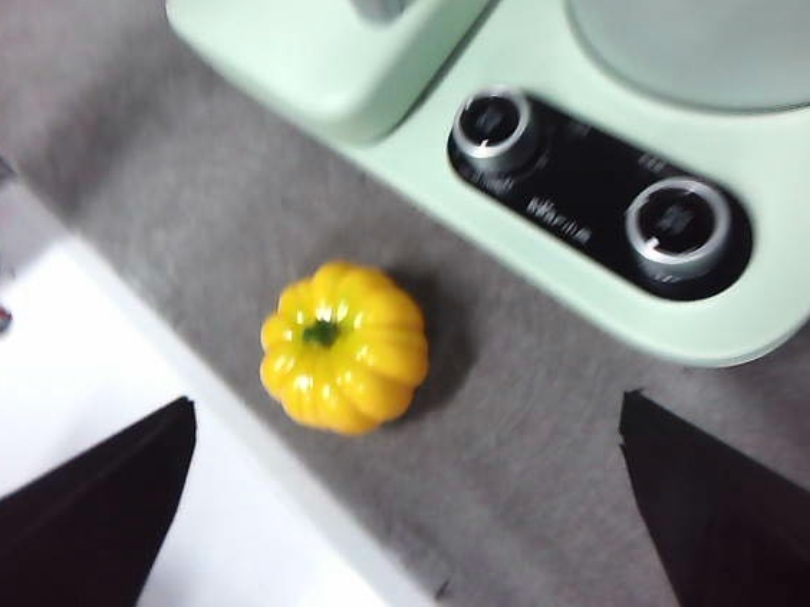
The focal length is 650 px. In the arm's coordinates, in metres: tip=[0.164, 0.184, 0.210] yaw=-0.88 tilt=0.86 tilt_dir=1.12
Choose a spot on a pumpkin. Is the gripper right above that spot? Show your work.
Pumpkin: at (342, 346)
Where the gripper would land: (592, 481)
Error right in the picture ≈ -0.095 m
Error up in the picture ≈ 0.056 m
Picture right, in the arm's axes = (cos(yaw), sin(yaw)) = (cos(-0.88), sin(-0.88)) = (0.637, -0.771)
Picture up, in the arm's axes = (-sin(yaw), cos(yaw)) = (0.771, 0.637)
Move = error right · picture right + error up · picture up = -0.095 · (0.637, -0.771) + 0.056 · (0.771, 0.637) = (-0.017, 0.109) m
Target = tip + move = (0.164, 0.184) + (-0.017, 0.109) = (0.147, 0.293) m
Length of the move = √((-0.017)² + 0.109²) = 0.110 m
Lined up (within 0.02 m)? 0.110 ≥ 0.02, so no
